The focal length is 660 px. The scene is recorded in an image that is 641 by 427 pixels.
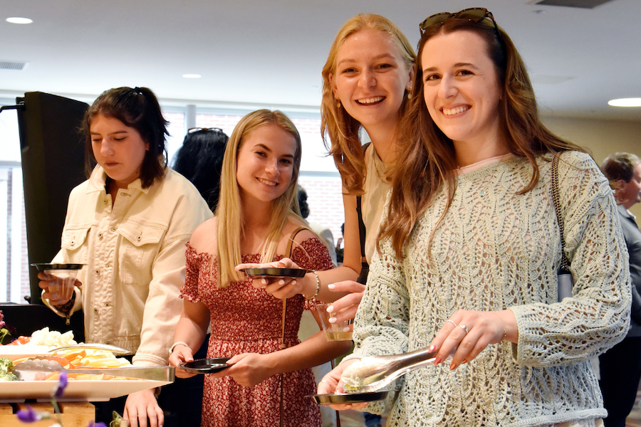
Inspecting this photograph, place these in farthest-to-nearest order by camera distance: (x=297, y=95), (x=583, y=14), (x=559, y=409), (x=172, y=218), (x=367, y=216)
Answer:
(x=297, y=95)
(x=583, y=14)
(x=172, y=218)
(x=367, y=216)
(x=559, y=409)

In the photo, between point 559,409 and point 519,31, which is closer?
point 559,409

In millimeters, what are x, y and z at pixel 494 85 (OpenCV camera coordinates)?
(364, -267, 1389)

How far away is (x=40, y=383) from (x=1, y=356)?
0.35 m

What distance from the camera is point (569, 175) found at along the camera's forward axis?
4.23ft

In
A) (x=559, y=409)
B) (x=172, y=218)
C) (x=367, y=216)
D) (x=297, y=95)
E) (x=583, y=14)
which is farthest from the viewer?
(x=297, y=95)

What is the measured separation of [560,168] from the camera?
1.31 metres

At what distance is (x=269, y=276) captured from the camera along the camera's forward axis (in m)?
1.75

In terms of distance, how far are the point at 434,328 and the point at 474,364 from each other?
0.34 feet

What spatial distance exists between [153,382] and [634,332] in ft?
9.52

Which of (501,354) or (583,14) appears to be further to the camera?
(583,14)

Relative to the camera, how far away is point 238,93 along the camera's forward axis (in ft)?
31.6

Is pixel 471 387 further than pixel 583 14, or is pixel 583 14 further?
pixel 583 14

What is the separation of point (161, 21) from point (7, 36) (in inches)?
68.3

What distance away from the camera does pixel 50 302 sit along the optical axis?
2.12m

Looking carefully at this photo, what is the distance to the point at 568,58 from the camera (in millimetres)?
7637

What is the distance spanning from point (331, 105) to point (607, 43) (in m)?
6.05

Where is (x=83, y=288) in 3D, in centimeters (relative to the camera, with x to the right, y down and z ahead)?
(-82, 26, 231)

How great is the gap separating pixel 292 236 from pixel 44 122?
119 centimetres

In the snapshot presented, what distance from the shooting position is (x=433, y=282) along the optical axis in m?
1.36

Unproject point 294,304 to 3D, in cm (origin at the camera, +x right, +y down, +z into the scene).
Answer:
(-8, 29, 208)

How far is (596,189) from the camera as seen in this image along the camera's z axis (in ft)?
4.12

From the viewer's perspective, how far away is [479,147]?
143cm
